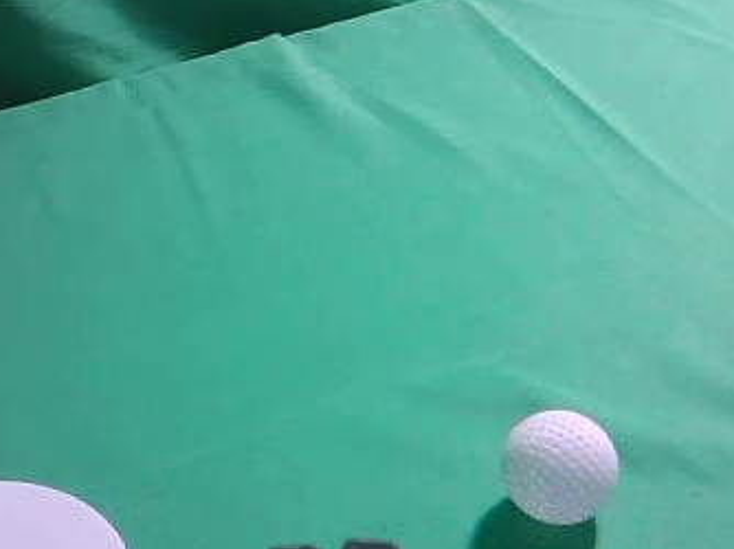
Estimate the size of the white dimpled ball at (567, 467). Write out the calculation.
True size ≈ 3.8 cm
Edges: (504, 467), (618, 467)
Size in the image = 618 - 504 = 114 px
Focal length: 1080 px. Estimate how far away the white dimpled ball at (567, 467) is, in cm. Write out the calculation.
Distance from the camera = focal length · true size / size in the image = 1080 · 3.8 / 114 = 36.0 cm
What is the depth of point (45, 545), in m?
0.409
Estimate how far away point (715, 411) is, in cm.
42.3
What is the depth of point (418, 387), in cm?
45.8
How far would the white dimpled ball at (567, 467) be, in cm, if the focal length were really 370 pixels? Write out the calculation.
Distance from the camera = focal length · true size / size in the image = 370 · 3.8 / 114 = 12.3 cm
